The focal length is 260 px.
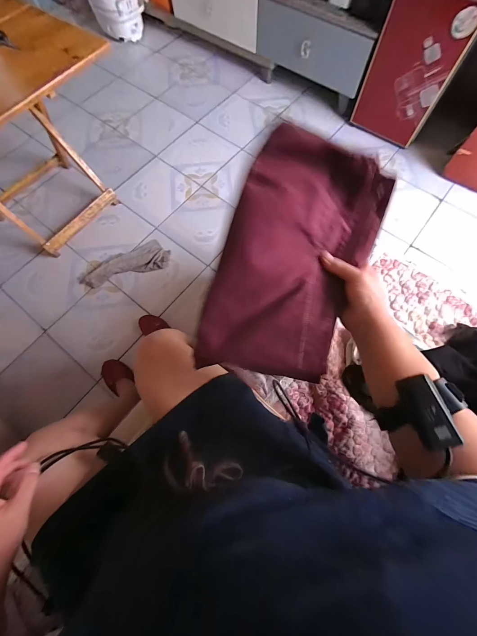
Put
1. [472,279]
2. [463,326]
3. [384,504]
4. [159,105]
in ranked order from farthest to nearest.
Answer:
1. [159,105]
2. [472,279]
3. [463,326]
4. [384,504]

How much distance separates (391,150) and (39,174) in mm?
1581

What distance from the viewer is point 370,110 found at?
1146 millimetres

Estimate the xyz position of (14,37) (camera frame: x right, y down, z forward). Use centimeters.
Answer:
(-61.6, -77.0, 71.9)

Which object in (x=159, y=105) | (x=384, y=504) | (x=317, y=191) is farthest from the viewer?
(x=159, y=105)

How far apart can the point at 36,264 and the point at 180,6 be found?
1.47 metres

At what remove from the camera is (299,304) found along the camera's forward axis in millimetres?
361

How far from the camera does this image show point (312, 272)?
14.34 inches

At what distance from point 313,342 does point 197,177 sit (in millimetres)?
1123

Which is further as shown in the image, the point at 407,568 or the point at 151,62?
the point at 151,62

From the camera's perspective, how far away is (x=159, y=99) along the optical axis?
52.85 inches

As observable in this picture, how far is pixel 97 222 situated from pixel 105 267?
0.23 meters

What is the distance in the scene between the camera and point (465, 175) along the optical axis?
1074 mm

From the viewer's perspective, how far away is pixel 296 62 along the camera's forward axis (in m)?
1.23

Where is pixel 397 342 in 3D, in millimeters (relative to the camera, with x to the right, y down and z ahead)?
(190, 29, 312)

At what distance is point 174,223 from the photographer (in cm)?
113.1

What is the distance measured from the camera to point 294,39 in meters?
1.17

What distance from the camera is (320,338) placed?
344mm

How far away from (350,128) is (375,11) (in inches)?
14.44

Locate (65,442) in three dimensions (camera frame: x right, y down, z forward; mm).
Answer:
(-311, 223, 469)

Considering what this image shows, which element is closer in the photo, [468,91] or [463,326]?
[463,326]

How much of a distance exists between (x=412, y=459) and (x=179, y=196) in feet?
3.99
